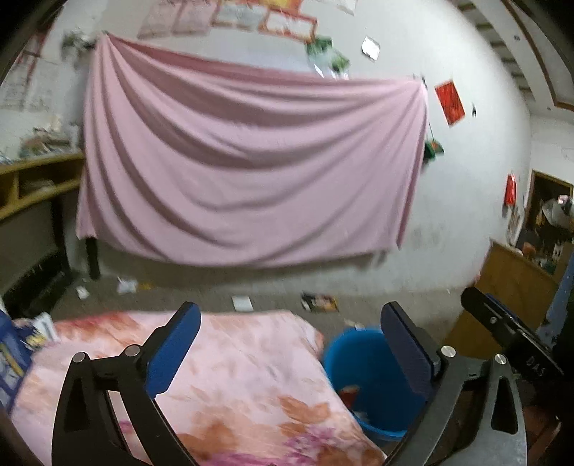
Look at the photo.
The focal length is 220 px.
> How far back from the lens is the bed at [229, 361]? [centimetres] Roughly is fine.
26 cm
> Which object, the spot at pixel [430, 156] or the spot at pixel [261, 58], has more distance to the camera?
the spot at pixel [430, 156]
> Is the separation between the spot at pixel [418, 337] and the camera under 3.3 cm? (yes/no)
no
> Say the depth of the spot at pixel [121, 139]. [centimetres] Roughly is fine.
67 cm
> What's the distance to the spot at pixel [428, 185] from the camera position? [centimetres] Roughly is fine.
126 cm
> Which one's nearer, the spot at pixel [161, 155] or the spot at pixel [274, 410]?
the spot at pixel [274, 410]
